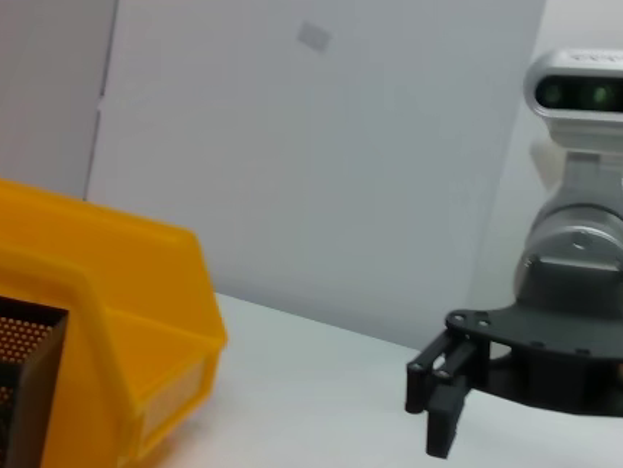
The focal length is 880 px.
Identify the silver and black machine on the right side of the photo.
It is a robot arm with a black gripper and a camera mounted on it.
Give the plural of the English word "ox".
Oxen
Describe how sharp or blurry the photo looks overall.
Slightly blurry and soft.
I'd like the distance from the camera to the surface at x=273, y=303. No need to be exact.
The z-distance from the camera to the surface at x=273, y=303 is 0.92 m.
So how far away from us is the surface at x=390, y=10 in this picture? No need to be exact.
The distance from the camera to the surface at x=390, y=10 is 0.85 m.
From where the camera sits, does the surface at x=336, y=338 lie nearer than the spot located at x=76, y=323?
no
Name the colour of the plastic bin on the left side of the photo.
The plastic bin is yellow-orange.
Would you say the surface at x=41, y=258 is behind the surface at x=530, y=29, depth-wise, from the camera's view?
no
